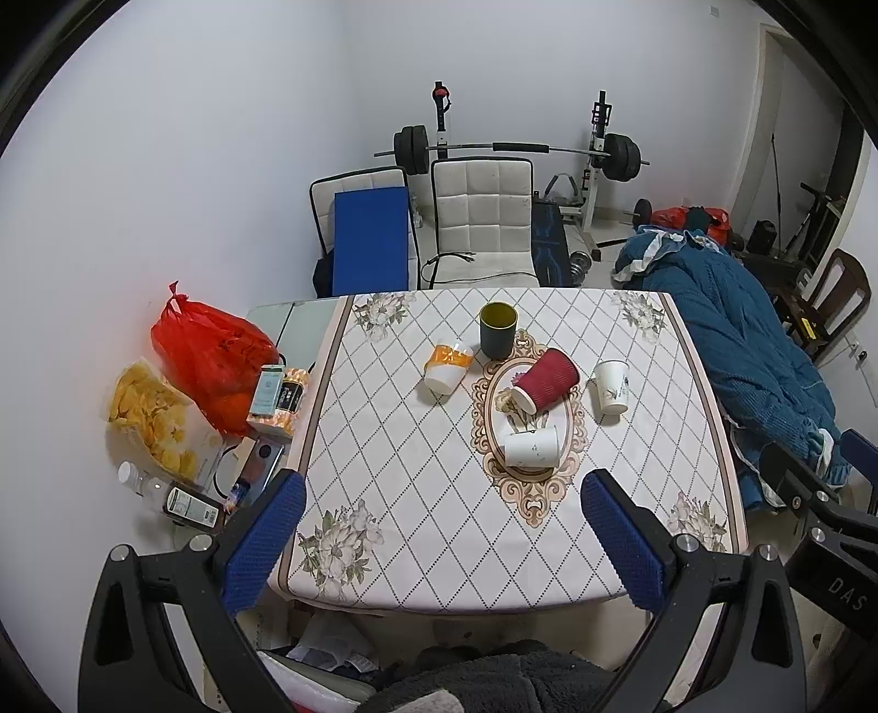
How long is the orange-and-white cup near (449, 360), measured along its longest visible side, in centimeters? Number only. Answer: 10.7
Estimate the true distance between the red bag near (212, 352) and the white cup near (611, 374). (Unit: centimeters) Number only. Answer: 77.6
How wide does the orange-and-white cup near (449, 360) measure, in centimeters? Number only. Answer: 7.1
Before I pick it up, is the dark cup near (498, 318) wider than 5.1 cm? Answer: Yes.
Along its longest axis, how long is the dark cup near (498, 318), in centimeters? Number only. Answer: 11.6
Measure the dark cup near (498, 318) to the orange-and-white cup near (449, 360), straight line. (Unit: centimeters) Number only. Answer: 12.9
